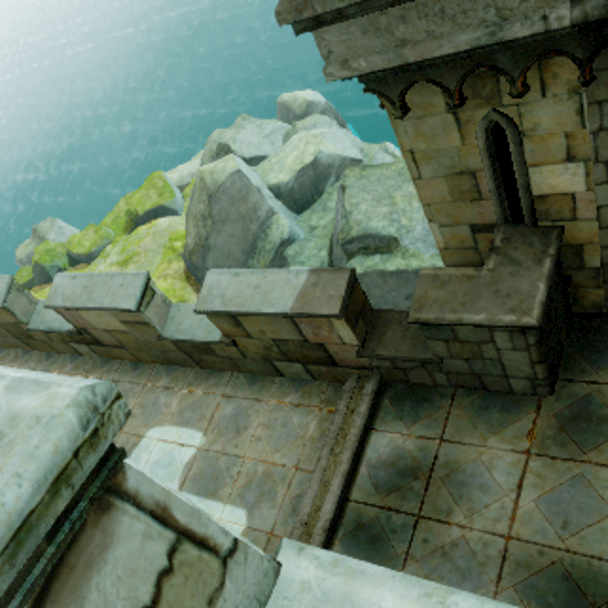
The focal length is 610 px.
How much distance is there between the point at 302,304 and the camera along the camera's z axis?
765 centimetres

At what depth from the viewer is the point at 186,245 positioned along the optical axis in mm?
27873

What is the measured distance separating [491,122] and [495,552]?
170 inches

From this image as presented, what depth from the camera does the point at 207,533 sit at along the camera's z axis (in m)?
1.17

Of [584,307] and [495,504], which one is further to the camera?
[584,307]

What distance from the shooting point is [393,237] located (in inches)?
881

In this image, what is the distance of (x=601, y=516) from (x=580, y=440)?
872 mm

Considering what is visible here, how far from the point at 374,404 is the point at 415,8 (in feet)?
15.3

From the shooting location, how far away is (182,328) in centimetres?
962

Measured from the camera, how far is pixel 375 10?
205 inches

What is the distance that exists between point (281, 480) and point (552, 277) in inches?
170

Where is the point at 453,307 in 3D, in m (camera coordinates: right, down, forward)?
(1.56, 0.08, 6.69)

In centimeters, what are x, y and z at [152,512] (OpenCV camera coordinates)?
(-28, 39, 106)

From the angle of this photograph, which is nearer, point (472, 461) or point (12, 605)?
point (12, 605)

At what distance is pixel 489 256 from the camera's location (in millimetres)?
6817

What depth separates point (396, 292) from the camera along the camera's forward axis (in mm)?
22230

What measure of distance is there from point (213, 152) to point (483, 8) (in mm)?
30779

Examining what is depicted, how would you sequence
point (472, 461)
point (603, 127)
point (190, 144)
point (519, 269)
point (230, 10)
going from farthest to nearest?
1. point (230, 10)
2. point (190, 144)
3. point (472, 461)
4. point (519, 269)
5. point (603, 127)

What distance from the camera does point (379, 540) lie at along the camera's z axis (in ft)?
22.8

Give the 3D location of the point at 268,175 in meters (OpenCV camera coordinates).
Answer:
(-1.75, -5.60, 28.30)

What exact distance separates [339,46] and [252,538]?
5.91 m

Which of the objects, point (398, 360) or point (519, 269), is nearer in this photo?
point (519, 269)

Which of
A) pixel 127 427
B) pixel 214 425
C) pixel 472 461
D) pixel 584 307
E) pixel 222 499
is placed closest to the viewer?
pixel 472 461
